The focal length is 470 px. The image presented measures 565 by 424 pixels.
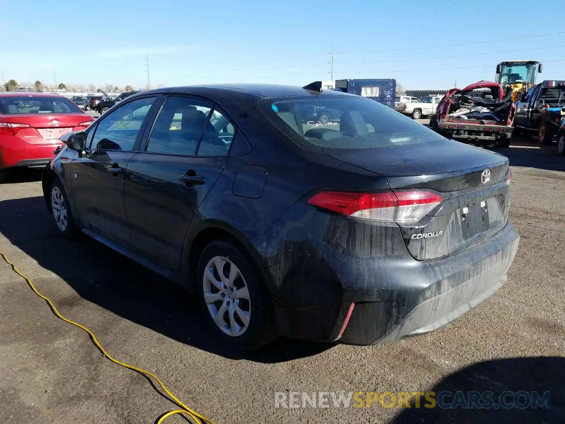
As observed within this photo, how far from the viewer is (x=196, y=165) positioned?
3197 millimetres

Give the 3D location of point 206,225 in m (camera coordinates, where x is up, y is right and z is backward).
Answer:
(-0.09, -0.48, -3.01)

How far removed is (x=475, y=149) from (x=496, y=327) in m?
1.27

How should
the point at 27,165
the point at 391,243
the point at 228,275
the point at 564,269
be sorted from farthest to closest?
1. the point at 27,165
2. the point at 564,269
3. the point at 228,275
4. the point at 391,243

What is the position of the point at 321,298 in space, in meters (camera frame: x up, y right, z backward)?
(-0.46, 0.21, -2.50)

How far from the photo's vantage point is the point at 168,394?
2658 mm

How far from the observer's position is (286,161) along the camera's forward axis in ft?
8.84

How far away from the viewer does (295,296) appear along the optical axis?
8.50 feet

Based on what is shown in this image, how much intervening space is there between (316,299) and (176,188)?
135 centimetres

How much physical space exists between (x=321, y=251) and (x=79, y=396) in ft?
5.18

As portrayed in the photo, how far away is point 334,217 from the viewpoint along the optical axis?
243 centimetres

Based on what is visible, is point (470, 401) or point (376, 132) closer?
point (470, 401)

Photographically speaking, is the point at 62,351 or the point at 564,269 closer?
the point at 62,351

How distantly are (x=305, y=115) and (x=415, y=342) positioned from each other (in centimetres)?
170

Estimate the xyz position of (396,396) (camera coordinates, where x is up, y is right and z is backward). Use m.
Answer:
(-1.03, 0.63, -2.64)

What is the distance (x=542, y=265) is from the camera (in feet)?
14.7

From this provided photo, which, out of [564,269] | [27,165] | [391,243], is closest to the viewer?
[391,243]

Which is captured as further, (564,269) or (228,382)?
(564,269)

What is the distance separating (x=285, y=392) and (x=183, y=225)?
128 centimetres

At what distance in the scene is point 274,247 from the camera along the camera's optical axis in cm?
262

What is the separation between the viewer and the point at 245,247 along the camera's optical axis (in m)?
2.78

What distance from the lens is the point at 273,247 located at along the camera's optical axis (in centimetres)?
262

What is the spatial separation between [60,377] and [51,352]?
339mm
